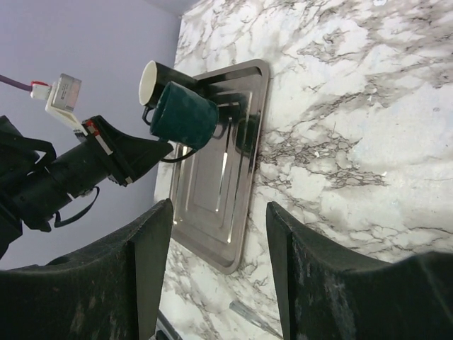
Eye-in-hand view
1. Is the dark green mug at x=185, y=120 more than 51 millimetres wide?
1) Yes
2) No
1
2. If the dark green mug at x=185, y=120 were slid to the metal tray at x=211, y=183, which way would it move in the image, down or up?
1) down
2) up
1
